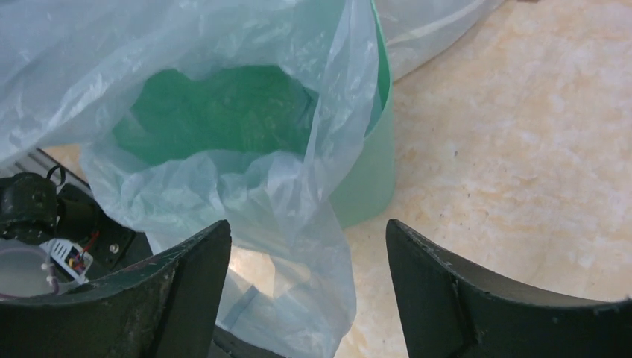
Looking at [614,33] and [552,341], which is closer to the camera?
[552,341]

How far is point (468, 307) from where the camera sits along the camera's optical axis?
0.235ft

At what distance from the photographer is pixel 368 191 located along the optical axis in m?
0.32

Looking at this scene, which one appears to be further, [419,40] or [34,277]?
[34,277]

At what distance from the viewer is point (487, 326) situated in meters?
0.06

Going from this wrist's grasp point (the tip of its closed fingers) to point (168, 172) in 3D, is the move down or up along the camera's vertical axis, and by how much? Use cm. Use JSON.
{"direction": "up", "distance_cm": 2.6}

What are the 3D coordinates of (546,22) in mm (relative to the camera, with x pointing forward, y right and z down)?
(426, 308, -213)

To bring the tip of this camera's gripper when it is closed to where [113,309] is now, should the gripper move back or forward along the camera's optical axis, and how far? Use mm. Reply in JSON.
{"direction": "back", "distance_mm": 87}

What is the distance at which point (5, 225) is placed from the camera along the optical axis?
1.342 ft

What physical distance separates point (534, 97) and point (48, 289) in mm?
791

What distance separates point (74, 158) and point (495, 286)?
73.2 centimetres

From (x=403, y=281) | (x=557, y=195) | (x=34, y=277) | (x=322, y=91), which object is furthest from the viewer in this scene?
(x=34, y=277)

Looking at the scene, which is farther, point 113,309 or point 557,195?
point 557,195

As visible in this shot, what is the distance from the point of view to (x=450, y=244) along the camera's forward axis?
386 millimetres

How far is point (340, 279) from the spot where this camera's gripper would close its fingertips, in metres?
0.08

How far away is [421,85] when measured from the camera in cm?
45.1

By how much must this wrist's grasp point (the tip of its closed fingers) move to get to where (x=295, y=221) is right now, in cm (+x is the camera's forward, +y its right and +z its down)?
(2.7, -0.7, 0.1)

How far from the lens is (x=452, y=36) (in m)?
0.41

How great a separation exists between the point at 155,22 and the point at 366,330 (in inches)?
14.76

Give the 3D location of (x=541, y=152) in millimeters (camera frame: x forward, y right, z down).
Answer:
(385, 272, -35)

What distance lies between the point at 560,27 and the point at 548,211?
24.9 centimetres

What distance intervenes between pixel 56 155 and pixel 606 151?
2.882 feet

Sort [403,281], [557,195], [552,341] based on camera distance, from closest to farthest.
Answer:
[552,341]
[403,281]
[557,195]

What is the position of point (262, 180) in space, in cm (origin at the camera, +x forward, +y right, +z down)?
(17.9, -3.0, 0.0)

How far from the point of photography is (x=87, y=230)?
20.31 inches

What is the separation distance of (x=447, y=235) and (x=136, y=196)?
33.8cm

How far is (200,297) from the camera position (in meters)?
0.11
